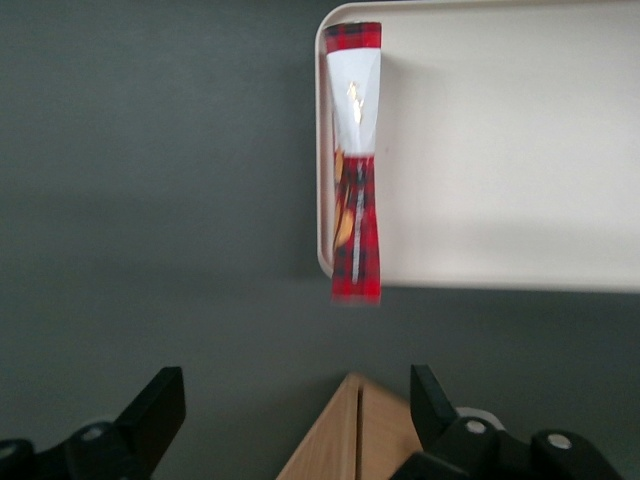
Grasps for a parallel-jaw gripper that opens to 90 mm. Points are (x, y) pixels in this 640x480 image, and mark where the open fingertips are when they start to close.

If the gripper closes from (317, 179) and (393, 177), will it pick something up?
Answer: Yes

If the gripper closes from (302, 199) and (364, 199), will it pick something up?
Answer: No

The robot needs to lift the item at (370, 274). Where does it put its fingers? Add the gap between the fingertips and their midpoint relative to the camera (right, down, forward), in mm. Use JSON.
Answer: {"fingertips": [[323, 170], [387, 168]], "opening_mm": 52, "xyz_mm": [27, -62, 316]}

